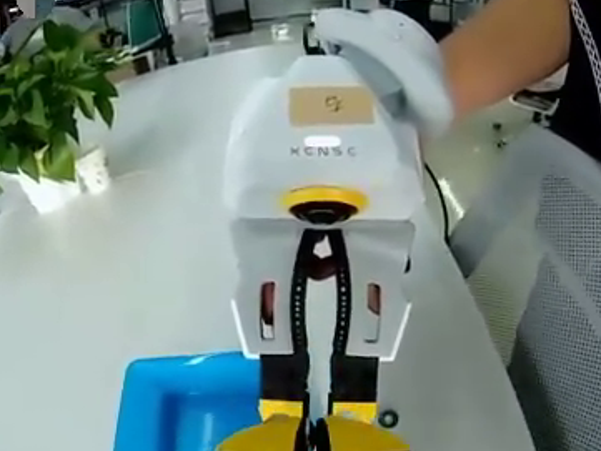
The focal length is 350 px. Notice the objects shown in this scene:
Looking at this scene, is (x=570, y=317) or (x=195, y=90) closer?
(x=570, y=317)

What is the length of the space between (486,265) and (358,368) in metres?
0.27

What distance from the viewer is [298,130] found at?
0.323 ft

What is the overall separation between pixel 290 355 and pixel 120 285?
1.017 ft

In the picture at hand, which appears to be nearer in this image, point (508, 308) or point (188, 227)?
point (508, 308)

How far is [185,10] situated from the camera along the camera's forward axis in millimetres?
4411

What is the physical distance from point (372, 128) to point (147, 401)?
258mm

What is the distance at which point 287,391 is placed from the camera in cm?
14.5

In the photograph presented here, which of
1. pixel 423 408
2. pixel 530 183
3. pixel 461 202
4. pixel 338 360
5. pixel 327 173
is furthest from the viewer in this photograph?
pixel 461 202

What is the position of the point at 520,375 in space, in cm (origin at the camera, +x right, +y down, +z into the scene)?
(21.1, 13.8, 26.5)

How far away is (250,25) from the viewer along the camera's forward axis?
4.67 metres

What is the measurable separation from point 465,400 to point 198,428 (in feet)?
0.70

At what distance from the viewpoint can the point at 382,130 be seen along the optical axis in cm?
9.8

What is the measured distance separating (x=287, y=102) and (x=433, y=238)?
0.32m

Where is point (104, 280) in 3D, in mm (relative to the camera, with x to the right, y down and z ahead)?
(-246, 63, 385)

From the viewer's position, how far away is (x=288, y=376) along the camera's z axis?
146 mm

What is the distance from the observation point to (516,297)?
11.67 inches

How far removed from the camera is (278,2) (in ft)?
14.56

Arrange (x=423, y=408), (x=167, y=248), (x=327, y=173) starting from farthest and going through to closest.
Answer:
(x=167, y=248) → (x=423, y=408) → (x=327, y=173)

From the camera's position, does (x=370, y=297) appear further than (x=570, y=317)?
No

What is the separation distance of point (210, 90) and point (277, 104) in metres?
0.98

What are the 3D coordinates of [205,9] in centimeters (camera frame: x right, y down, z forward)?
(-142.1, -328.9, 443.1)

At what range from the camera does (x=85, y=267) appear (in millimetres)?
411
